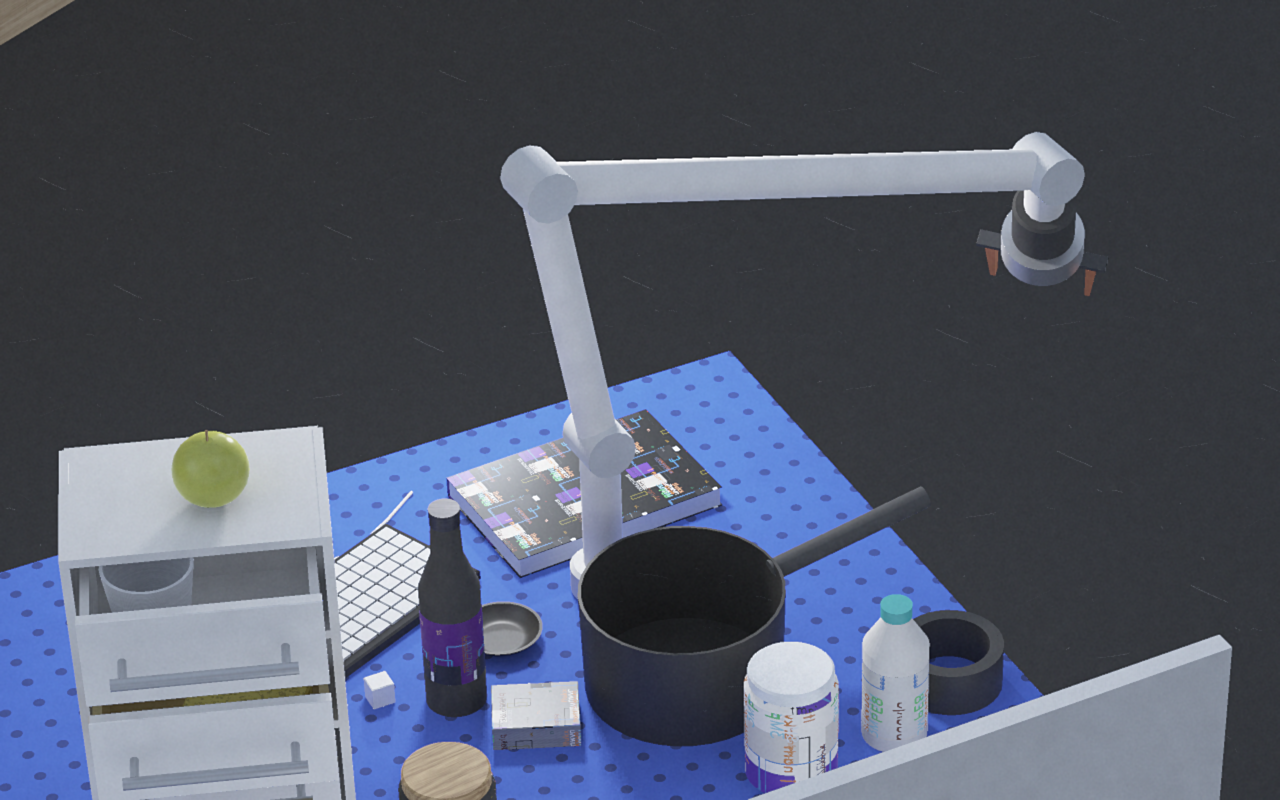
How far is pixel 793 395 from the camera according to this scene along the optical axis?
17.713 ft

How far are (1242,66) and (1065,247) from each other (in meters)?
2.345

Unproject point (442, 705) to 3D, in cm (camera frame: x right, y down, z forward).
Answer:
(-19.1, 29.5, 372.1)

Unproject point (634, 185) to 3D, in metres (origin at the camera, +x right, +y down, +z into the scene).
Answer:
(-0.005, -0.200, 3.586)

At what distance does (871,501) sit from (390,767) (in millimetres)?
1635

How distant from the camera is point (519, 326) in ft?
18.225

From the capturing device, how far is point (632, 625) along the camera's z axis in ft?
12.541

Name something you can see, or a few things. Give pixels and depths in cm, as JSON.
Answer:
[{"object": "book", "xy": [548, 495], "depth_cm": 397.3}]

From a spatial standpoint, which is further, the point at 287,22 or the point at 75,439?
the point at 287,22

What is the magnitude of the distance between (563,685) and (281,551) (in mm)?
428

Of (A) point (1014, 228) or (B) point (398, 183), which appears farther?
(B) point (398, 183)

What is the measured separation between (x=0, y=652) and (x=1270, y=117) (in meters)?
2.769

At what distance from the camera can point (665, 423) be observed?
4.112 metres

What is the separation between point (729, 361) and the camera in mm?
4202

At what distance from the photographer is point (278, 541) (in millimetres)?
3279

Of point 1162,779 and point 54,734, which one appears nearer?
point 1162,779

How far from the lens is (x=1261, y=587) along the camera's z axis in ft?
16.478

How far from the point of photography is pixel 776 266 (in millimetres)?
5665
